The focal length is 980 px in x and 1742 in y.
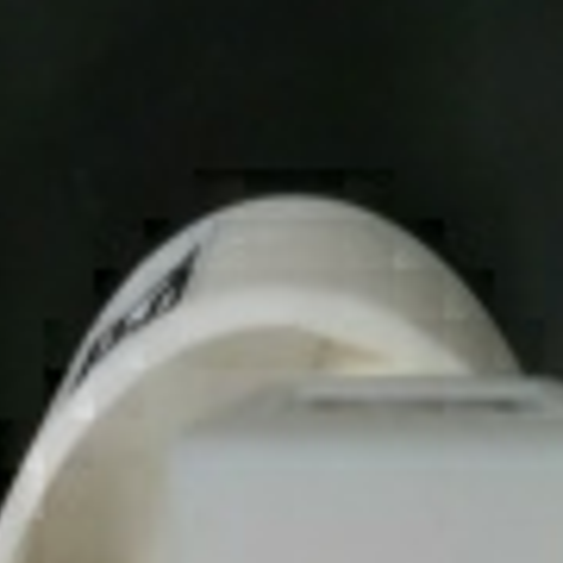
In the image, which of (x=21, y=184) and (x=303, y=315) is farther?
(x=21, y=184)

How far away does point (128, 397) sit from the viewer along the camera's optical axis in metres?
0.142

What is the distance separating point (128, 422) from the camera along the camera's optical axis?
0.476 ft

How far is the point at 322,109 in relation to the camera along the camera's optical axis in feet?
0.514

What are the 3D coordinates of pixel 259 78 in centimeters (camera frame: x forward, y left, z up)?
(15.6, 0.3, 1.8)

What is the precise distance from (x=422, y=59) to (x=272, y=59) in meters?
0.023

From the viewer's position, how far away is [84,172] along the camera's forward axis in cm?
16.1

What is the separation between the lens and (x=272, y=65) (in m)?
0.156

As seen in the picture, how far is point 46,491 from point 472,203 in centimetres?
7.0

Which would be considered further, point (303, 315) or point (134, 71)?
point (134, 71)

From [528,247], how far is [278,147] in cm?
4.1

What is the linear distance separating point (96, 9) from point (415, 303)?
0.056 metres

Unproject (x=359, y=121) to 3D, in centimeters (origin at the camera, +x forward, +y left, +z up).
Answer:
(15.7, -1.2, 1.4)

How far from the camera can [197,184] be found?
0.525 feet

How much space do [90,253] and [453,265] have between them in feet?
0.193

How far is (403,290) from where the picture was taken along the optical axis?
14.0 centimetres

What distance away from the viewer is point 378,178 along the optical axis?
0.158m

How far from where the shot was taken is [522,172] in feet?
0.512

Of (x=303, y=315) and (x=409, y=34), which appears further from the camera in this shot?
(x=409, y=34)

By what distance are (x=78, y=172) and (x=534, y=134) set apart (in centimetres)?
7.2

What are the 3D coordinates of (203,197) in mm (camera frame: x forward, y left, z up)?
(160, 12, 8)
